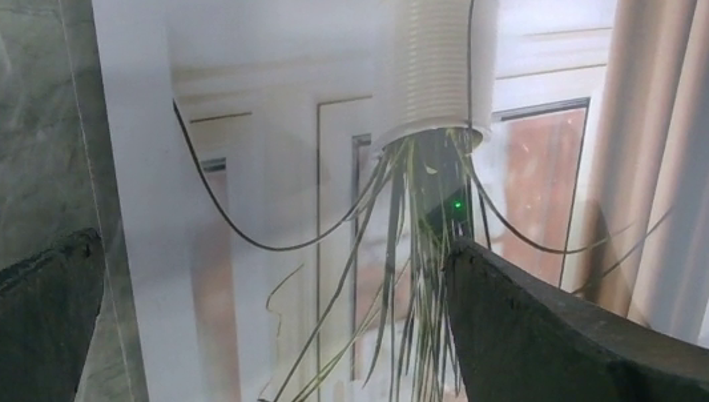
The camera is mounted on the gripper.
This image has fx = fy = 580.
From the camera, how far is the point at [379, 187]? The depth is 185 millimetres.
What depth does the camera see the point at [123, 127] at? Approximately 139 millimetres.
What distance is the point at [323, 334] from the camera at? Looks like 194 millimetres.
From the camera, how far is the point at [230, 274]? Depth: 169 millimetres.
When you look at this picture and think about how far things are from the camera, which would you say is nearer, the point at [123, 72] or the point at [397, 340]? Looks like the point at [123, 72].
depth of the point at [692, 97] The point at [692, 97] sits about 250 millimetres away.
